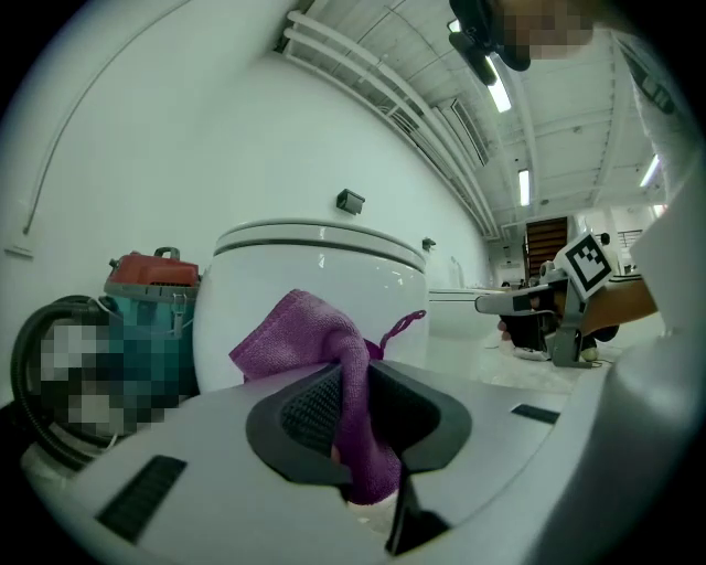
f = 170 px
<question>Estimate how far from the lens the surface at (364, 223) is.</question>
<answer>1.266 meters.</answer>
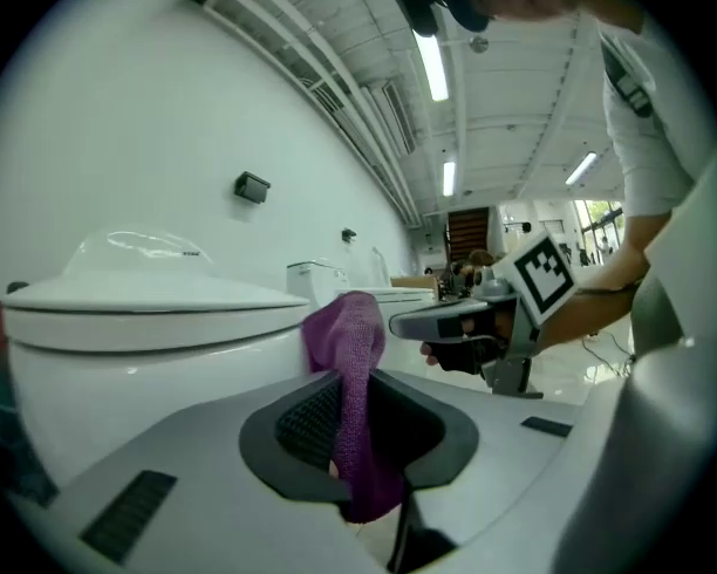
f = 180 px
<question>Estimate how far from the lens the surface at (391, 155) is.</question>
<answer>2.393 meters.</answer>
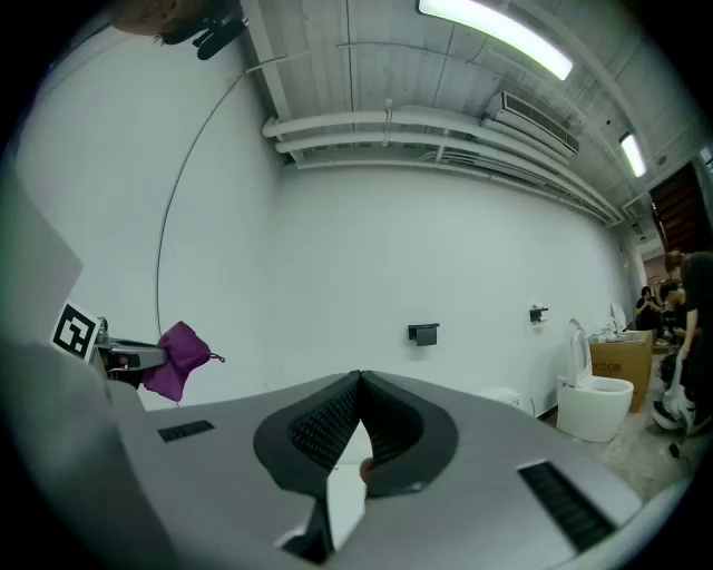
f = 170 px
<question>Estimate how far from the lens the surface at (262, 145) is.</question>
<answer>1.030 meters.</answer>
